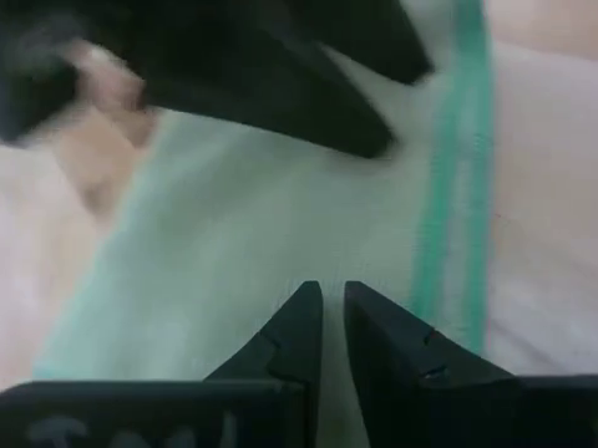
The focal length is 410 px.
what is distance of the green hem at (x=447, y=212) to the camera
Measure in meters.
0.132 meters
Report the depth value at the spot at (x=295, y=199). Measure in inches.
6.3 inches
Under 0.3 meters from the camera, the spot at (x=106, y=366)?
Yes
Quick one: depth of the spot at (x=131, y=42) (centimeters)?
10.7 centimeters
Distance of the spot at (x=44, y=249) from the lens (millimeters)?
224 millimeters
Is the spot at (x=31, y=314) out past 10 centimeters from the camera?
Yes
